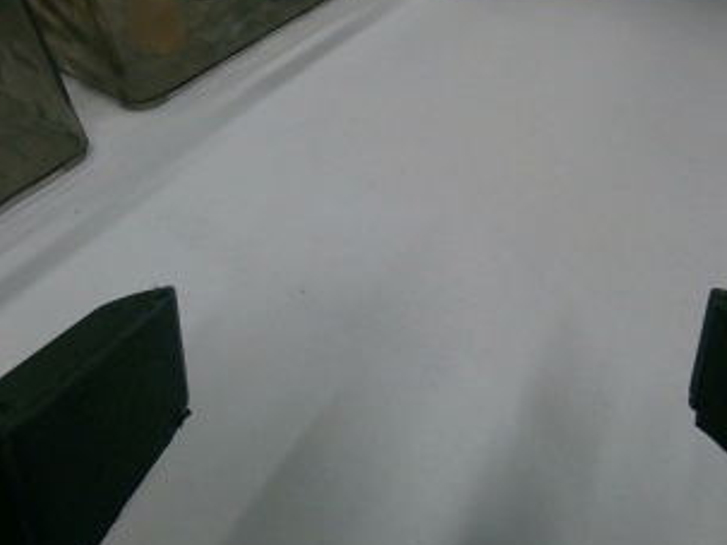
shallower of the point at (581,481) and the point at (202,195): The point at (581,481).
the point at (248,303) camera distance: 15.3 cm.
range to the point at (632,250): 17.2 cm.
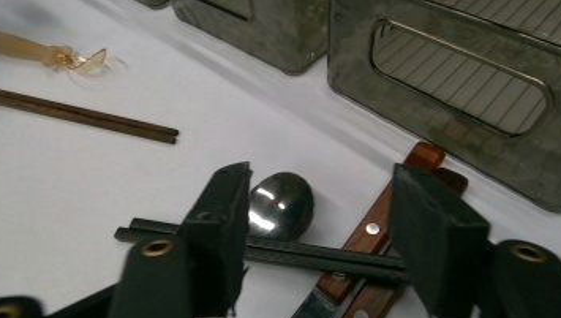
shallower of the point at (263,296) and the point at (21,76): The point at (263,296).
the point at (182,83) camera distance: 25.2 cm.
range to the point at (263,241): 15.6 cm.
